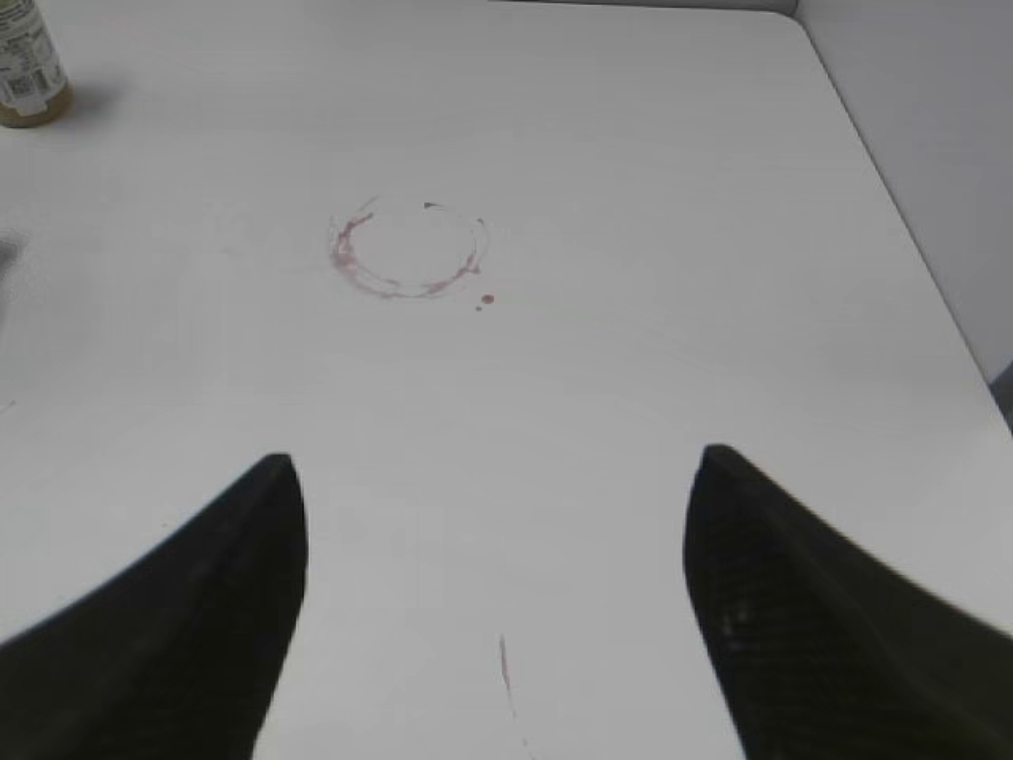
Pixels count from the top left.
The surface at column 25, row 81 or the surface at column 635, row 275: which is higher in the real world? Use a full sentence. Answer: The one that's higher is the surface at column 25, row 81.
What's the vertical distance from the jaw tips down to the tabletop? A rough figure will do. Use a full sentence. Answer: To bring its tips level with the tabletop, the hand must descend 8 inches.
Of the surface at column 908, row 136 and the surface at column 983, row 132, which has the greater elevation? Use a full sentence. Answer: Of the surface at column 908, row 136 and the surface at column 983, row 132, the surface at column 983, row 132 is higher.
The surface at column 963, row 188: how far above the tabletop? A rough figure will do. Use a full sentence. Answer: Measured up from the tabletop, the surface at column 963, row 188 is at 2 inches.
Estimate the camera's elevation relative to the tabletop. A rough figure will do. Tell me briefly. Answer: The lens's height over the tabletop is 13 inches.
